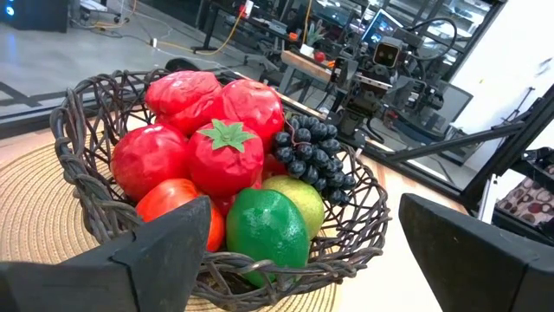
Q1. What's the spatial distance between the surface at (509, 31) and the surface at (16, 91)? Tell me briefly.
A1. About 5.59 m.

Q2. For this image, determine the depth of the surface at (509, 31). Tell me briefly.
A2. It's 3.95 m away.

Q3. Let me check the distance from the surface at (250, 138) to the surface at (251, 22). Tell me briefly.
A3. The distance is about 4.42 m.

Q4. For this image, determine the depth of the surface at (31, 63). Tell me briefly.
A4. It's roughly 2.15 m from the lens.

